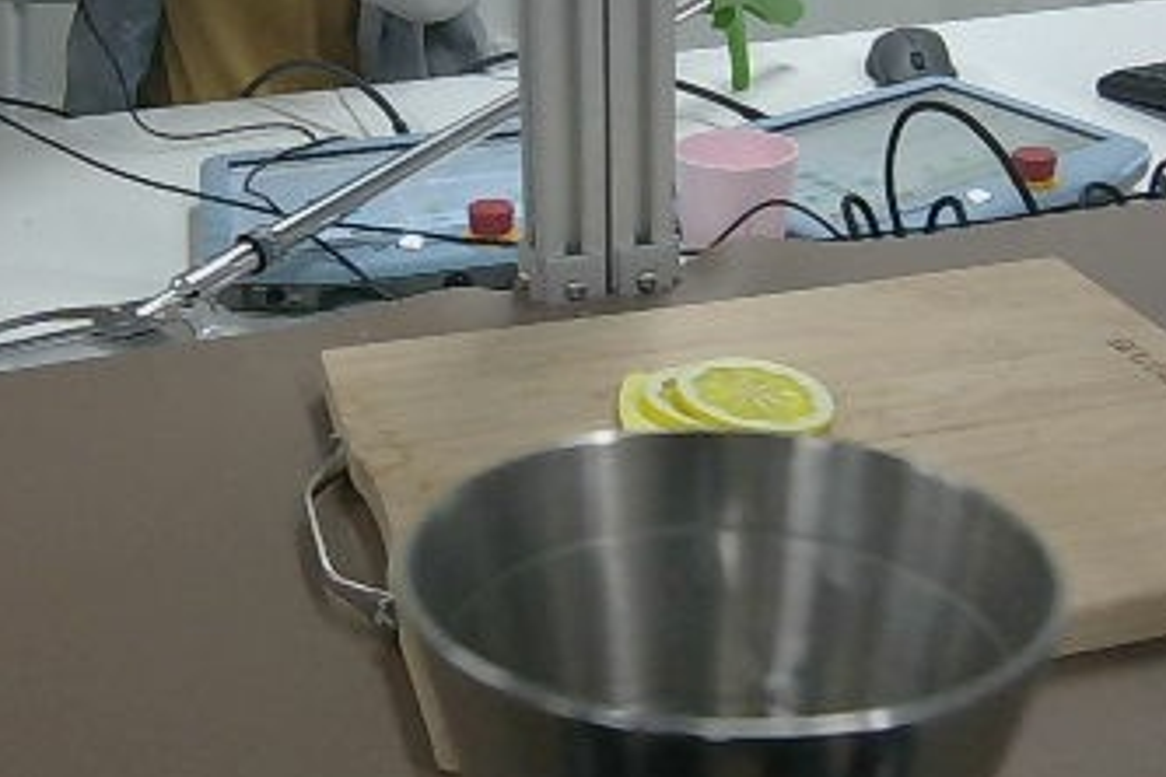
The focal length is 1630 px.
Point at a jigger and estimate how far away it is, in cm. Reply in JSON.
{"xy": [733, 670], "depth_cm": 17.1}
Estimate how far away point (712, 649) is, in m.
0.17
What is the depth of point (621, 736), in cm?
12.7
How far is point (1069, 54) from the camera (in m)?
1.44
